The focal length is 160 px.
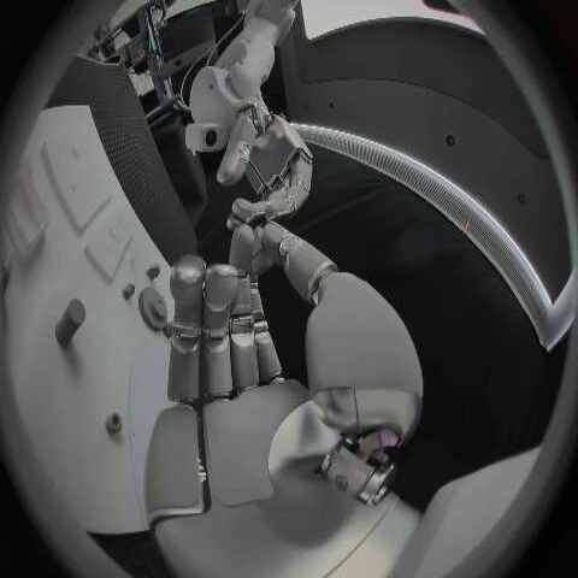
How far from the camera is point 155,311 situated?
0.214 metres

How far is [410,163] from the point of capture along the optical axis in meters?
0.788

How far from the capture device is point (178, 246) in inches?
17.52

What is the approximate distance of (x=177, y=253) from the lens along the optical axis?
0.420m

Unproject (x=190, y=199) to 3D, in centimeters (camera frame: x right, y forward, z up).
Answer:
(-81.5, 118.8, 61.5)

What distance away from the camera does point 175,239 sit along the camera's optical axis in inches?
16.98

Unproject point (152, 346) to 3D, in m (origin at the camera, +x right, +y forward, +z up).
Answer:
(-0.202, 0.192, -0.072)

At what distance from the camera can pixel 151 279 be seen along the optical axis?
0.244m

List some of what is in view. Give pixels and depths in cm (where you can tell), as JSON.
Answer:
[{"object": "board", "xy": [72, 399]}, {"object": "round knob", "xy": [153, 307], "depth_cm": 21.5}, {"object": "peg", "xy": [70, 320]}, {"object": "ribbed white hose", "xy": [482, 241]}]

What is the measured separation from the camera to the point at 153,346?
195mm

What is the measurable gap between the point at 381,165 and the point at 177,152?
1606 mm

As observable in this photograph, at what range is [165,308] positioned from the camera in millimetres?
239

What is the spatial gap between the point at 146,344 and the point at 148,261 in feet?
0.475
